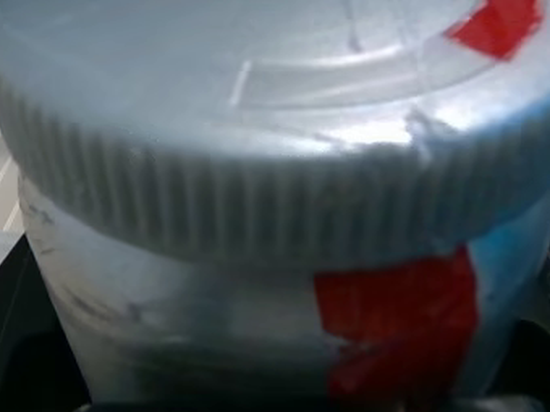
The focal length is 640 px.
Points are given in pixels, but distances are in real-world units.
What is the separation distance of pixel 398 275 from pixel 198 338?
0.78 inches

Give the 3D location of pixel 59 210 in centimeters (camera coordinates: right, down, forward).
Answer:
(-2.1, 0.0, 6.1)

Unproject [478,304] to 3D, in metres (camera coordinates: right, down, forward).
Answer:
(0.020, 0.010, 0.066)

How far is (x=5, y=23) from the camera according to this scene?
0.060 metres

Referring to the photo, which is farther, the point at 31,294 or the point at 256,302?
the point at 31,294

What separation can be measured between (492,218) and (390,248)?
0.034ft

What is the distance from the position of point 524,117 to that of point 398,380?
0.098 feet

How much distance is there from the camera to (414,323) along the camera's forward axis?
64mm

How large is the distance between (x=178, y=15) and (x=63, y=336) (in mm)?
45

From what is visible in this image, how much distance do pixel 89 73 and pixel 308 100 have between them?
1.9 centimetres

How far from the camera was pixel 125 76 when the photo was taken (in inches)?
2.10

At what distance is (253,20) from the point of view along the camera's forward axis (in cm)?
5.9

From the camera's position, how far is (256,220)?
0.052 metres

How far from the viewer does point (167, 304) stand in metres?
0.061

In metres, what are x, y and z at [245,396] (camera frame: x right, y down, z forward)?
(-0.003, 0.020, 0.068)

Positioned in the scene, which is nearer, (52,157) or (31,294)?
(52,157)

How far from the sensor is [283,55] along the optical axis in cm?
5.6

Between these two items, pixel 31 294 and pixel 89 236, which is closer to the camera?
pixel 89 236

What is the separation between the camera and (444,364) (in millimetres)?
69

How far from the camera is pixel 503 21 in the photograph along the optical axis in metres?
0.061
